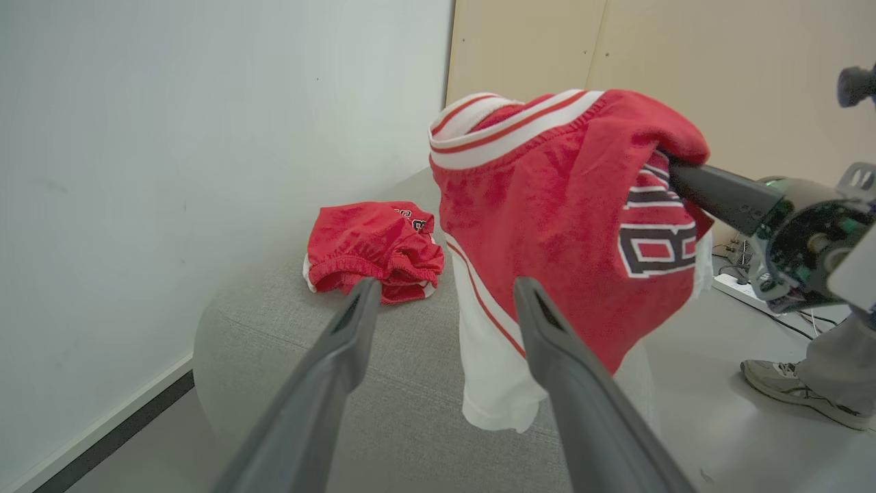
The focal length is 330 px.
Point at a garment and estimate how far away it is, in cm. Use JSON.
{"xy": [372, 242], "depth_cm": 36.3}
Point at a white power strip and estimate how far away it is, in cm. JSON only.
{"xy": [725, 283], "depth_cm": 110.2}
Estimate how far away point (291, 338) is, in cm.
35.9
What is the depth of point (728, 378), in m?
0.794
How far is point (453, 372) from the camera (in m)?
0.327
